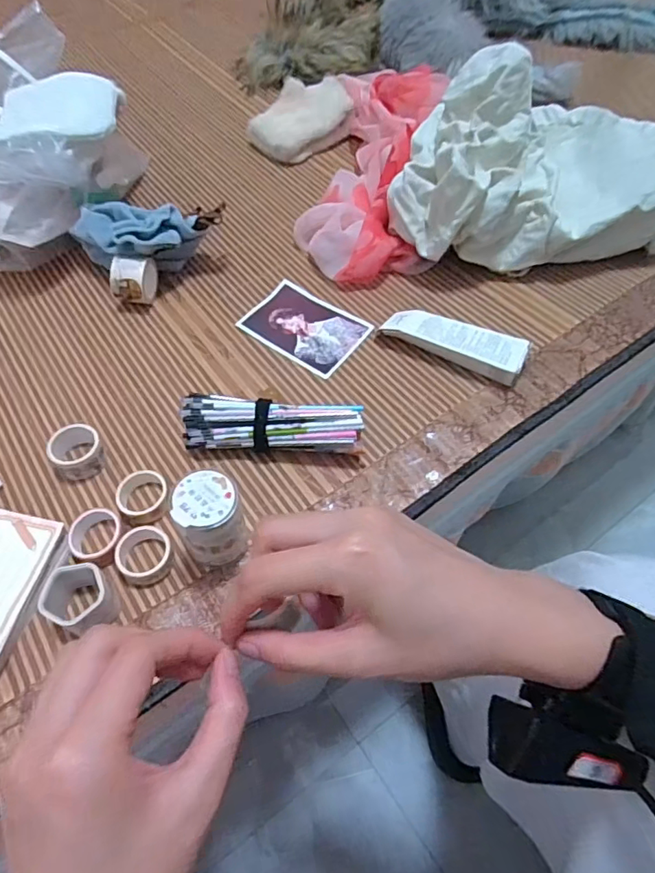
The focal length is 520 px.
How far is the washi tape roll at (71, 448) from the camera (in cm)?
40.2
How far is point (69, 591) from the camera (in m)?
0.318
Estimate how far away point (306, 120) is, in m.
0.619
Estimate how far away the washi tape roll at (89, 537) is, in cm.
36.7
